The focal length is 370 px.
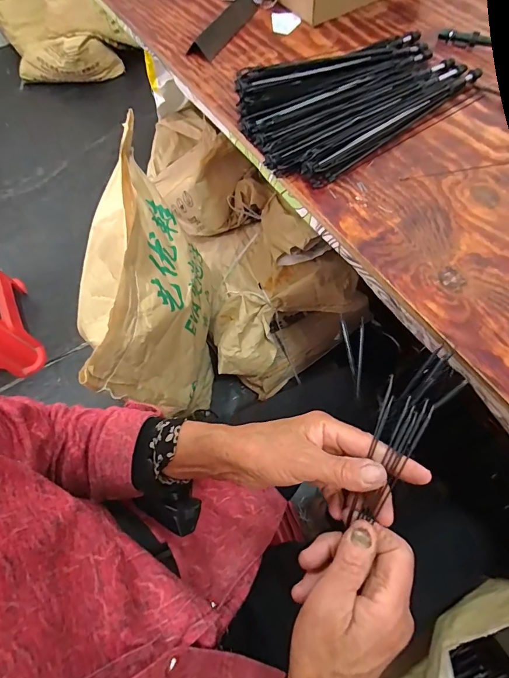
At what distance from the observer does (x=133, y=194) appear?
641 mm

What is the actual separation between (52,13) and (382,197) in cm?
256.0

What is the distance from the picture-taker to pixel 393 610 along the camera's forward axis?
23.9cm

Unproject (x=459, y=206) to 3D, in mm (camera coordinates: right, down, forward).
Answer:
(254, -165, 461)

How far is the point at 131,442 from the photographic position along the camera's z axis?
329 mm

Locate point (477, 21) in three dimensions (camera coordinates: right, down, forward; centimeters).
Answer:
(39.7, -56.5, 66.2)

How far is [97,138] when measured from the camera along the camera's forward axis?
1911 millimetres

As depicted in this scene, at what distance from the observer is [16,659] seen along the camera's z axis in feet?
0.596

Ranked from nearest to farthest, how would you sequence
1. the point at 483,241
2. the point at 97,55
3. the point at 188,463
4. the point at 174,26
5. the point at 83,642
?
the point at 83,642 → the point at 188,463 → the point at 483,241 → the point at 174,26 → the point at 97,55

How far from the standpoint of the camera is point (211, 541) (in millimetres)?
418

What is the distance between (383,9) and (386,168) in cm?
43.9

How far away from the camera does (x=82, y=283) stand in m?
0.849

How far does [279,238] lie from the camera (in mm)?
770

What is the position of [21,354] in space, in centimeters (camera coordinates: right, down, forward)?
(-74.4, 4.9, 118.7)

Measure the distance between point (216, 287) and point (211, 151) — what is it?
332 millimetres

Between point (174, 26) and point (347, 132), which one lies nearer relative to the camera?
point (347, 132)

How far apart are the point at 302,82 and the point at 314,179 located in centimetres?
16.1

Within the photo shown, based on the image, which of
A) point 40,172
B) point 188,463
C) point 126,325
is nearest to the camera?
point 188,463

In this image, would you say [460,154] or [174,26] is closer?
[460,154]

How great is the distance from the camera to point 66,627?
0.224m

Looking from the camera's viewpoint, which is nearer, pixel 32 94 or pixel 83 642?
pixel 83 642

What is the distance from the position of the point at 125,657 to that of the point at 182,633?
46mm

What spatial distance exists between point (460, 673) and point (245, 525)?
767 mm
